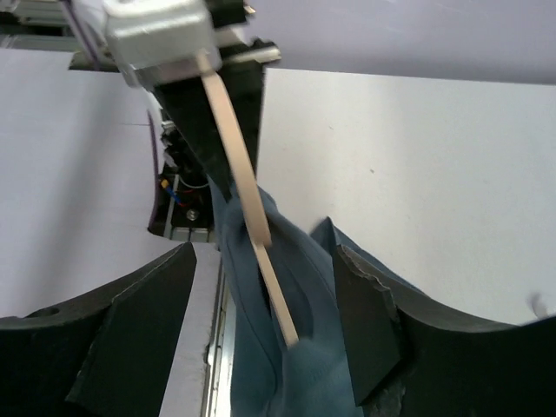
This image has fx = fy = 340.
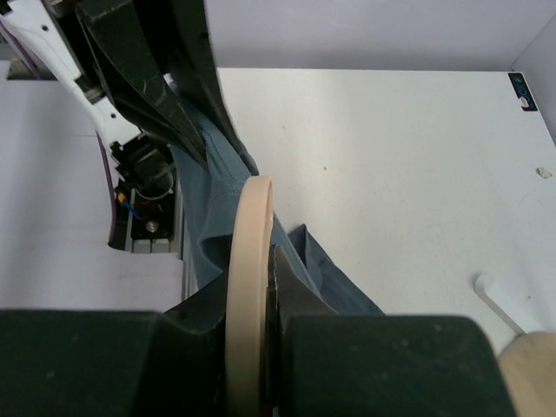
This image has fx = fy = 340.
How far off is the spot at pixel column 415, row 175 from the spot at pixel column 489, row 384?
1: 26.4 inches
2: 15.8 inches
1: 26.4 inches
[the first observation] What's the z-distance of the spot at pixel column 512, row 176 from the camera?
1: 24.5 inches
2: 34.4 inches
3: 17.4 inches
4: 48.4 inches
1: 24.5 inches
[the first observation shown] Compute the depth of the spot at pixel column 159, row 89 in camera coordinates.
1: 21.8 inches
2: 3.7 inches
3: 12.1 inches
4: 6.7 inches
4: 6.7 inches
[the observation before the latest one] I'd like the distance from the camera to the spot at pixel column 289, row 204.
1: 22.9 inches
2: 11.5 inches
1: 22.9 inches
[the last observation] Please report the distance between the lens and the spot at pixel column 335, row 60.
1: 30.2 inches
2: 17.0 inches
1: 30.2 inches
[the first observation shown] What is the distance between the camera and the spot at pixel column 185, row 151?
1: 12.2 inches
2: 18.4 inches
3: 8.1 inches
2: 18.4 inches
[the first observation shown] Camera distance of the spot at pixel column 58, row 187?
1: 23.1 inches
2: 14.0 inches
1: 23.1 inches
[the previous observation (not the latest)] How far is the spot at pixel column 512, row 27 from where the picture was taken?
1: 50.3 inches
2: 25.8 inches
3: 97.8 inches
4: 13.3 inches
2: 25.8 inches
